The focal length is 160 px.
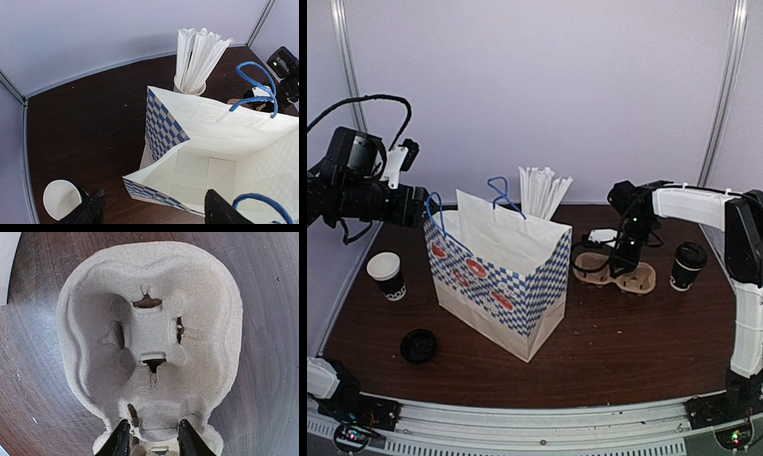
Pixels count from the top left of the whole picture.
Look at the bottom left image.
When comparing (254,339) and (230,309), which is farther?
(254,339)

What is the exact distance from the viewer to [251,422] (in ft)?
0.488

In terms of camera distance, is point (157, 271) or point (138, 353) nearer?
point (157, 271)

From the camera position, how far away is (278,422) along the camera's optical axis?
15.4 centimetres

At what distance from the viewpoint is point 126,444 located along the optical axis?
78 millimetres

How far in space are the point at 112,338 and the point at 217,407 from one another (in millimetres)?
120

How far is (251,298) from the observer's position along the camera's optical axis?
11.8 cm

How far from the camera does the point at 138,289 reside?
8.4cm

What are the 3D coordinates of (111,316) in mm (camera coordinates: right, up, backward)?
(-29, 19, -110)

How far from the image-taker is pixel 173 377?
0.103 m

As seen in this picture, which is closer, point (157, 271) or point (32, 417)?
point (157, 271)

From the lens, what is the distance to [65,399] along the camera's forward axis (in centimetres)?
13.6

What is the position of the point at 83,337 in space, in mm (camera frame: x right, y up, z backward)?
(-38, 3, -83)

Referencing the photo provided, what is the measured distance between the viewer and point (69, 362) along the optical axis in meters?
0.081

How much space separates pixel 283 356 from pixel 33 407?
291 millimetres

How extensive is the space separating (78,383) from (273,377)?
0.605ft

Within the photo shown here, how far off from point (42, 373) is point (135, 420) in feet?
0.357
